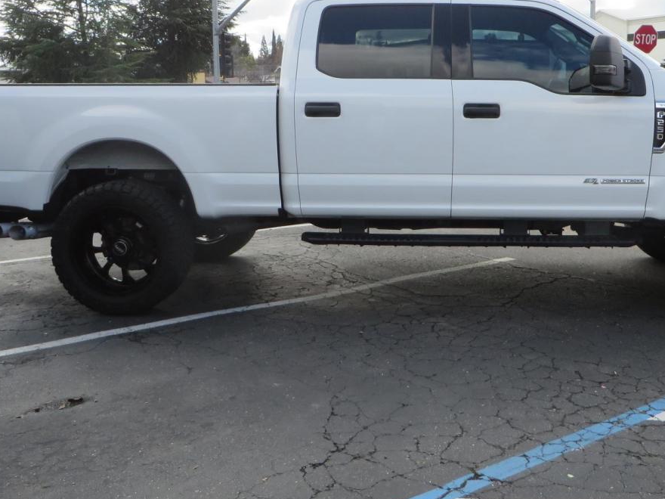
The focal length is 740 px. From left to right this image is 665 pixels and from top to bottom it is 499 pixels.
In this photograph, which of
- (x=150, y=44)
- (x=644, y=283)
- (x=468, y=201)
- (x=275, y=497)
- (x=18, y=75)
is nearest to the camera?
(x=275, y=497)

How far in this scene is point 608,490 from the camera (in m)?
2.98

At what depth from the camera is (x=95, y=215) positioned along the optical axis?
5352 mm

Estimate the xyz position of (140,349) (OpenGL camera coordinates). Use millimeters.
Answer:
(-1208, -625, -4920)

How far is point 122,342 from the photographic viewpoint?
5.06 m

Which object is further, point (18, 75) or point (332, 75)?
point (18, 75)

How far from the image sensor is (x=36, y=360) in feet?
15.8

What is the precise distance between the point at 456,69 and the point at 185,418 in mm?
2718

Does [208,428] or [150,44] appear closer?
[208,428]

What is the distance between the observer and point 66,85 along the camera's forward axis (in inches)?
214

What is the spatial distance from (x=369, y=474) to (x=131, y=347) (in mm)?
2286

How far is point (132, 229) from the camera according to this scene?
546 centimetres

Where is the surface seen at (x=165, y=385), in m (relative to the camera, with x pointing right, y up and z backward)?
(-0.92, -0.74, -4.31)

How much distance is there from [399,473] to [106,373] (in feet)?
6.83

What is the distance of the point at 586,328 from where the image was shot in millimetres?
4941

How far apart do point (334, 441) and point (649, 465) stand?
139 cm

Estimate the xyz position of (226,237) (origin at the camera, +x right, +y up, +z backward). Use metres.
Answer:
(-0.98, 0.12, -7.09)

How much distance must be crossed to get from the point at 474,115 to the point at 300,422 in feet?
7.33

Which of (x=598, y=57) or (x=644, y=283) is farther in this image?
(x=644, y=283)

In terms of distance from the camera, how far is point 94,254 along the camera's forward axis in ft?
18.1

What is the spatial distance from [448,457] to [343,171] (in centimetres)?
221

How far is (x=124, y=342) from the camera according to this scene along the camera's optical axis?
5060 millimetres

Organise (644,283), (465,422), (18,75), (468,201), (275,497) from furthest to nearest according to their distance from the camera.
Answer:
1. (18,75)
2. (644,283)
3. (468,201)
4. (465,422)
5. (275,497)
